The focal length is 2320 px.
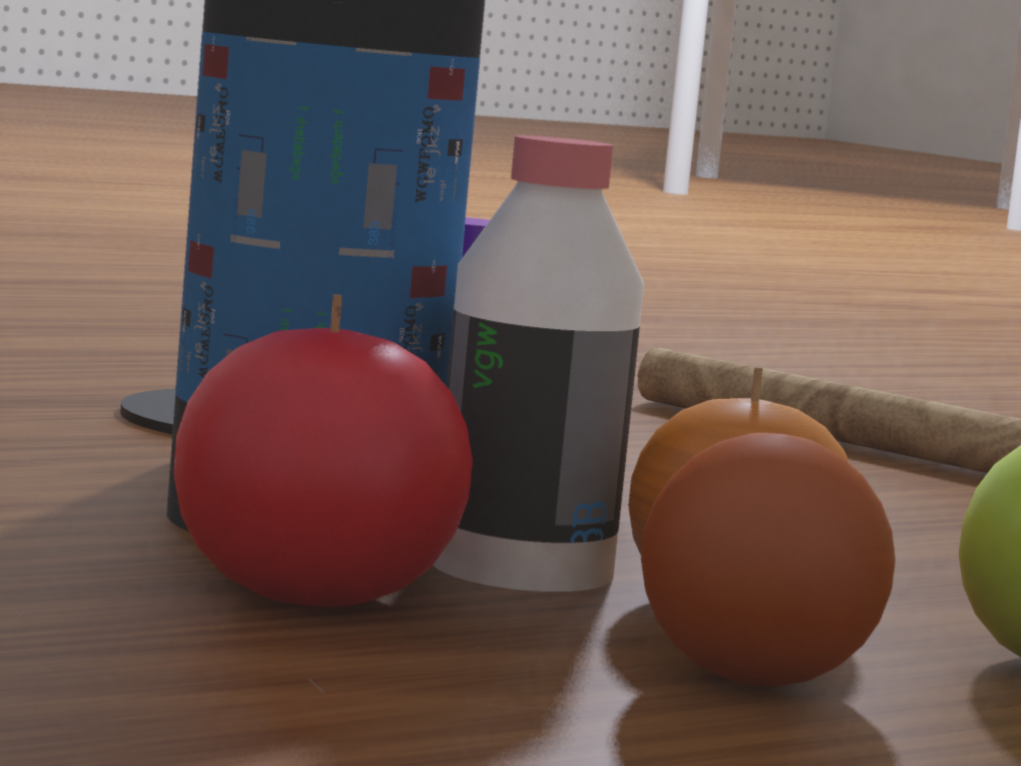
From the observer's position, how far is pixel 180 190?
6.559 feet

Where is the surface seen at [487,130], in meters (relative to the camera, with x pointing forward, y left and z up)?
(3.688, 0.037, 0.403)

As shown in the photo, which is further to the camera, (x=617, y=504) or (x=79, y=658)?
(x=617, y=504)

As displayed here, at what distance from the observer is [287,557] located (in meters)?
0.620

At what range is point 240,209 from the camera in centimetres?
70.4

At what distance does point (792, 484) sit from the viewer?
586 millimetres

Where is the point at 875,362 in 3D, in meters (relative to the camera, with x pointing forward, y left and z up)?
(1.296, -0.205, 0.011)

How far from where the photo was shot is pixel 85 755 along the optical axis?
50.6 centimetres

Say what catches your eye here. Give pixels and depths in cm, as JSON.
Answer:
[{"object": "ball", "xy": [768, 560], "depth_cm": 57.9}]

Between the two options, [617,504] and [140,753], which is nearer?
[140,753]

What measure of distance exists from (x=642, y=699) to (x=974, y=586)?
11.5 centimetres

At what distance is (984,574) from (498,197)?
1.642 m

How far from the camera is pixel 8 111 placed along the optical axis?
293.6cm

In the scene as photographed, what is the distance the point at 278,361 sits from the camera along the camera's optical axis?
627 mm

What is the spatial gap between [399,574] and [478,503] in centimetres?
6.6

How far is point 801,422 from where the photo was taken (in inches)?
26.63

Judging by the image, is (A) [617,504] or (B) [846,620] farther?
(A) [617,504]

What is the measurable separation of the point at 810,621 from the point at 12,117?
93.19 inches
